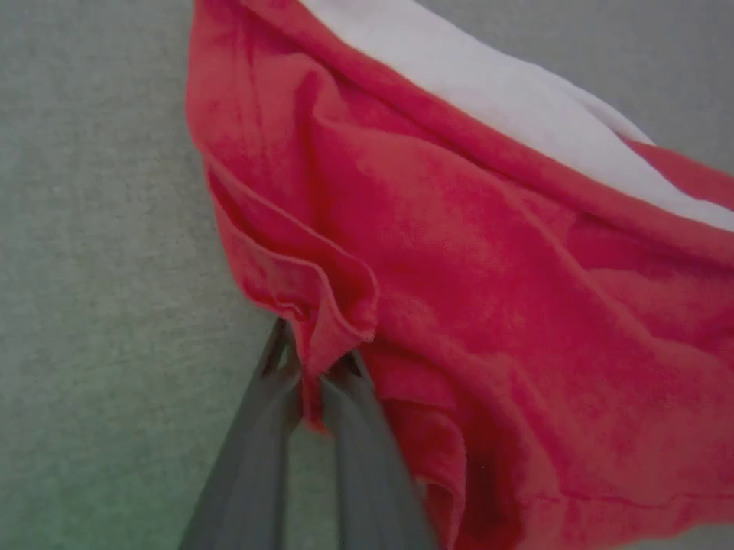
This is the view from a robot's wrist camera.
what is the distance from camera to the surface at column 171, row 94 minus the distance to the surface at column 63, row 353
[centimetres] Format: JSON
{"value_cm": 3.1}
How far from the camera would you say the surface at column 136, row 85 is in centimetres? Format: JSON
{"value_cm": 11.5}
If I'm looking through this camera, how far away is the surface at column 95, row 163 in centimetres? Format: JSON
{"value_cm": 10.3}
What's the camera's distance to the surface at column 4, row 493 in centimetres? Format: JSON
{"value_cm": 7.6}
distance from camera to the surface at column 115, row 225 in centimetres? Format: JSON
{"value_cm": 10.0}
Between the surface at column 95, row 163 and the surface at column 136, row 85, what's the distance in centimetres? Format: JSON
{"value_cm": 3.3}
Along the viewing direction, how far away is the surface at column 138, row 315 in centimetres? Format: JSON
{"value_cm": 9.6}
